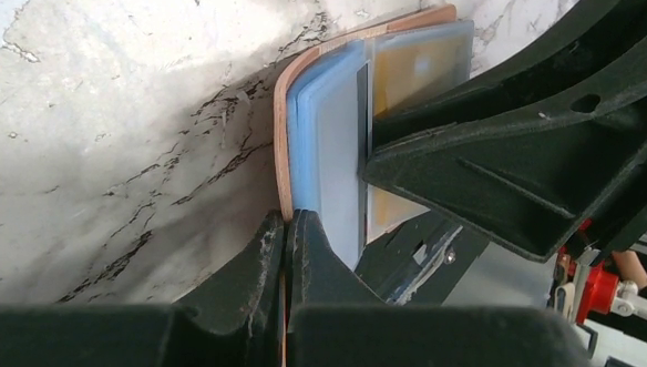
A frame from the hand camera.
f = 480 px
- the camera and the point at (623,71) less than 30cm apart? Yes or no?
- Yes.
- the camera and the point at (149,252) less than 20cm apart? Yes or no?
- Yes.
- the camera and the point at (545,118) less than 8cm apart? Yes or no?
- No.
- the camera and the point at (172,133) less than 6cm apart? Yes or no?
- No.
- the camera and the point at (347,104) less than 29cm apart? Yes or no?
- Yes.
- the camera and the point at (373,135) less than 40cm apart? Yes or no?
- Yes.
